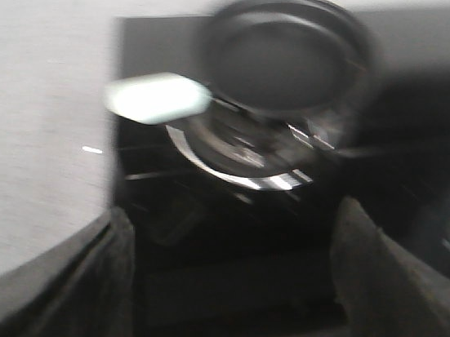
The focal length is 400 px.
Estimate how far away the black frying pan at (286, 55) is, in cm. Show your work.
Real size: about 14.8 cm
Edge pixels: (201, 55), (373, 55)
Apparent size = 373 - 201 = 172 px
Distance from the camera = focal length * real size / apparent size = 400 * 14.8 / 172 = 34.4 cm
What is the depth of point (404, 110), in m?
0.427
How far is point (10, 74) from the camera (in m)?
0.428
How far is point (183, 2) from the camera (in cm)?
51.7
